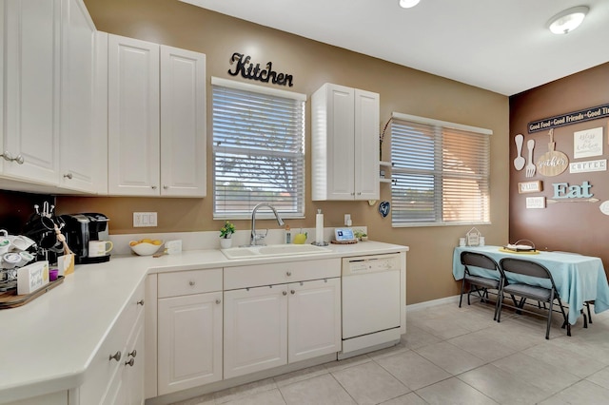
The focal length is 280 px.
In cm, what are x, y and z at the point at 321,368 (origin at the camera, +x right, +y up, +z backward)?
(13, -134, -224)

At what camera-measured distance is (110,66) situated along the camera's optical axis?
1.90 m

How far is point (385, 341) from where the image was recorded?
2496 mm

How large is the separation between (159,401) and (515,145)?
5356 millimetres

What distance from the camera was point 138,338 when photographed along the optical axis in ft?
4.75

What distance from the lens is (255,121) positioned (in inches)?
105

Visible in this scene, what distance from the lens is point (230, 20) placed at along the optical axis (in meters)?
2.55

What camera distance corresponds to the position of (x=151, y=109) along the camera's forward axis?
201cm

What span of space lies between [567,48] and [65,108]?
4.62m

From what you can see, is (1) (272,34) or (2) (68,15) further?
(1) (272,34)

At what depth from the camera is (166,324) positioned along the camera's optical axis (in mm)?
1746

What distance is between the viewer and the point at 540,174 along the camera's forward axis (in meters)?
4.00

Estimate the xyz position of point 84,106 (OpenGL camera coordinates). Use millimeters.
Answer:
(-1324, 575, -1660)

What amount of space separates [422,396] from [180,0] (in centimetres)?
363

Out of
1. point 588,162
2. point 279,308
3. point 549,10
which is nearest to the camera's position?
point 279,308

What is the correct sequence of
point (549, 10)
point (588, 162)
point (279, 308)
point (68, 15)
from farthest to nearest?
1. point (588, 162)
2. point (549, 10)
3. point (279, 308)
4. point (68, 15)

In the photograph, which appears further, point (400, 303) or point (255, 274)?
point (400, 303)

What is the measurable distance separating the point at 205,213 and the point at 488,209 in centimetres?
402

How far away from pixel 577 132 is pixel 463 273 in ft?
7.77

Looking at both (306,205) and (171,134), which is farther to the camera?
(306,205)

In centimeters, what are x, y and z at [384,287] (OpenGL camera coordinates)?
(72, -77, -249)

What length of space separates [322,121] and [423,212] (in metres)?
1.90

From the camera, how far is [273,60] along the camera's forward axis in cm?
273
